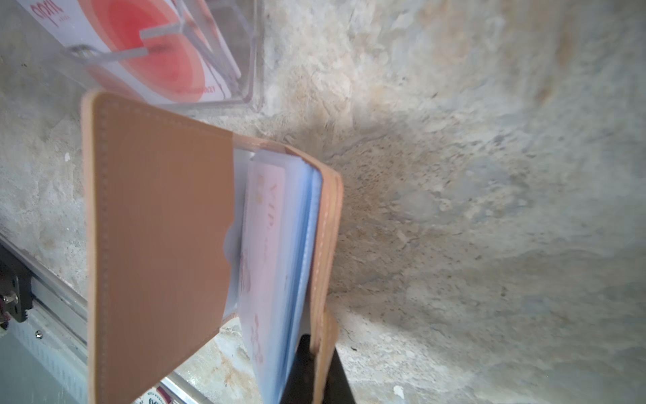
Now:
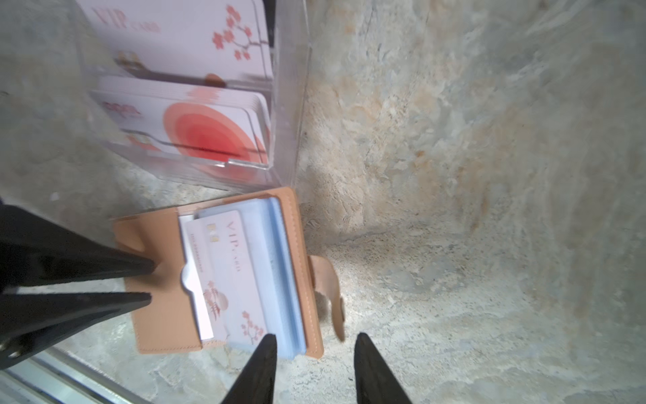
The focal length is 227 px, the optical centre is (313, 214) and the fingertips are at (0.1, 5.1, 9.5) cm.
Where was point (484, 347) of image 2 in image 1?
[571, 310]
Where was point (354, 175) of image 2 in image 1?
[334, 57]
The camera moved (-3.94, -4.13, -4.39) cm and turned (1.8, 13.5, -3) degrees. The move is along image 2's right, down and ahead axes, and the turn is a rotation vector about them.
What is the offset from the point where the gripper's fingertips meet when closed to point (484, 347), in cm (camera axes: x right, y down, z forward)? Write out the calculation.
Match in image 1: (571, 310)
Lens distortion: small, but non-square pixels can throw off triangulation
Estimated depth ≈ 15.5 cm
Right of the camera ≈ 11.8 cm
Down from the camera ≈ 8.5 cm
Offset = (right, down, depth) - fingertips = (11.8, 8.5, 15.5) - (0.1, 5.1, 9.5) = (11.7, 3.4, 6.0) cm
Would the fingertips close on that exact spot? no
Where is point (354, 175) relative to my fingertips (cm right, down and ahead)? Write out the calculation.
Match in image 1: (334, 57)
Lens distortion: small
With the camera's turn undone = (334, 57) rotated by (-1.8, -13.5, 3) degrees = (288, 67)
Shift in y = 67 - 175 = -108 px
Pixels from centre = 67 - 214 = -147 px
Depth = (focal length · move down - pixels from centre · move ahead) / shift = (227 · (-4.13) - (-147) · (-4.39)) / (-108) = (-937.51 - 645.33) / (-108) = -1582.84 / (-108) = 14.7 cm
Right of the camera ≈ 2.6 cm
Down from the camera ≈ -2.3 cm
Offset = (right, down, depth) - fingertips = (2.6, -2.3, 14.7) - (0.1, 5.1, 9.5) = (2.5, -7.4, 5.2) cm
Would the fingertips close on that exact spot? no
